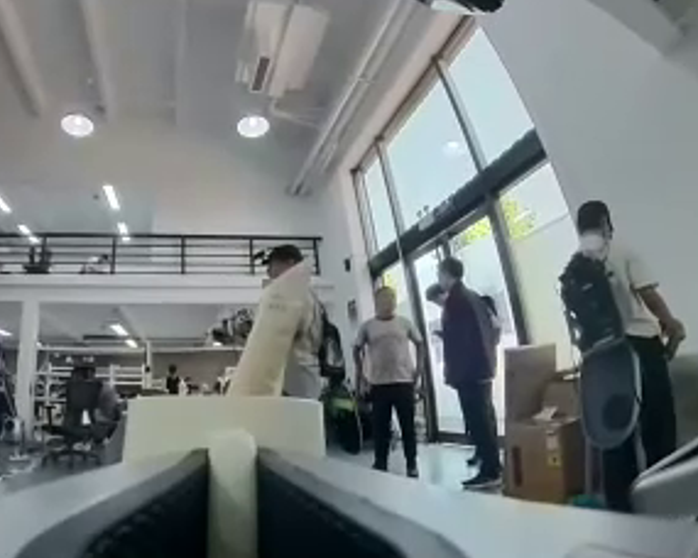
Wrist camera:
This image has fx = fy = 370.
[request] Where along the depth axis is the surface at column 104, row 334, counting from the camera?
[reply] approximately 5.87 m
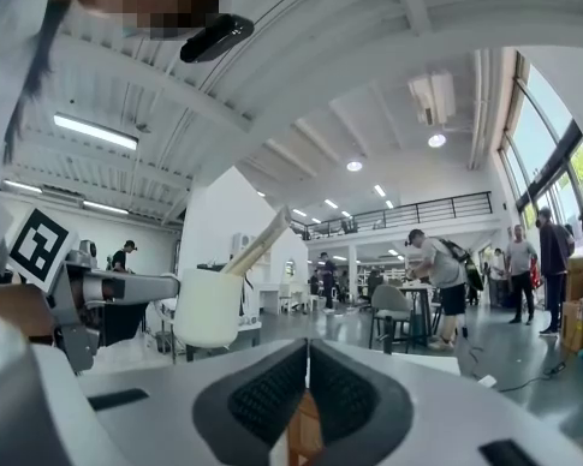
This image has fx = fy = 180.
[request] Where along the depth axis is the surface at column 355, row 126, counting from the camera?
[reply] approximately 5.92 m
